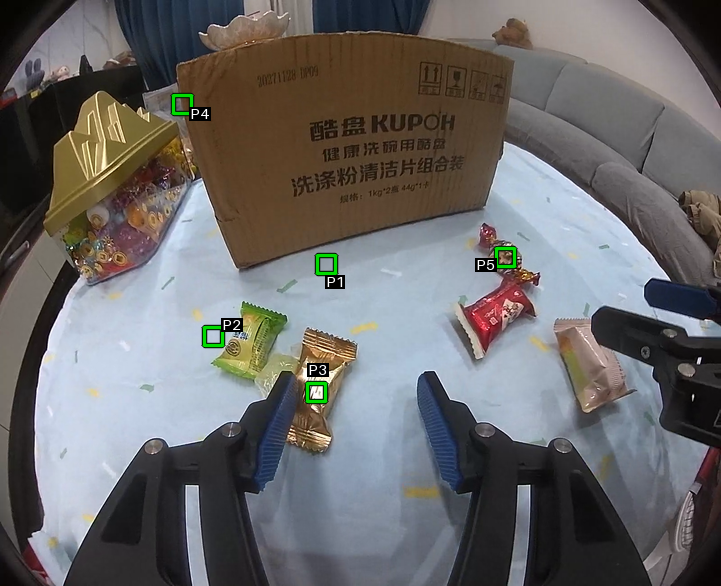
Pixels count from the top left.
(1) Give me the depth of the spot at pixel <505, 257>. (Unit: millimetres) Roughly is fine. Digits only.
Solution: 175
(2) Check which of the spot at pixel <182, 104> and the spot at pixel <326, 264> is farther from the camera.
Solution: spot at pixel <326, 264>
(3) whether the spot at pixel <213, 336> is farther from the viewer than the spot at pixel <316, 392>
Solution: Yep.
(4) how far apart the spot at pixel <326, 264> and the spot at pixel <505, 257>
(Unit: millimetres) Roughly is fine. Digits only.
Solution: 128
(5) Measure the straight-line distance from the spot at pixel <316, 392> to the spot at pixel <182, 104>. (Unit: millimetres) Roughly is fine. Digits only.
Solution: 167
